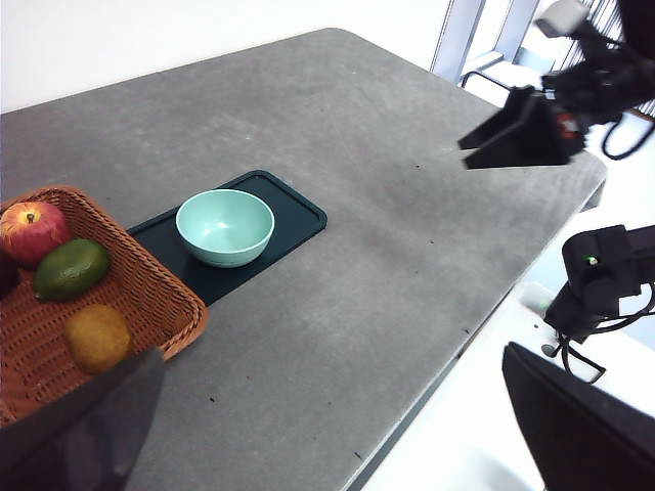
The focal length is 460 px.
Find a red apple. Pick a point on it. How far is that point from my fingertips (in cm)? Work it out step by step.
Where the fingertips would meet: at (338, 357), depth ≈ 12.3 cm
Red apple: at (31, 230), depth ≈ 50.1 cm
Ahead = object depth − fingertip depth = 50.1 − 12.3 = 37.8 cm
Right of the fingertips ≈ -32.7 cm
Down from the fingertips ≈ -4.6 cm
Total distance = √(ahead² + right² + down²) = √(37.8² + (-32.7)² + (-4.6)²) = 50.2 cm
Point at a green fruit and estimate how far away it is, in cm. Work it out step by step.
Pixel: (69, 269)
Edges: (55, 250), (85, 292)
Size in the image = √((85 − 55)² + (292 − 250)²) = 52 px
True size ≈ 5.5 cm
Depth = focal length × true size ÷ size in the image = 460 × 5.5 ÷ 52 = 48.7 cm
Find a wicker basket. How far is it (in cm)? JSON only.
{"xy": [154, 297], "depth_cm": 51.4}
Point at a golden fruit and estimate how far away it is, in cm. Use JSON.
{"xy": [97, 338], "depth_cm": 44.7}
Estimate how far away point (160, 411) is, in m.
0.46
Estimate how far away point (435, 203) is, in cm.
78.2
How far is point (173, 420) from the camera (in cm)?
45.8
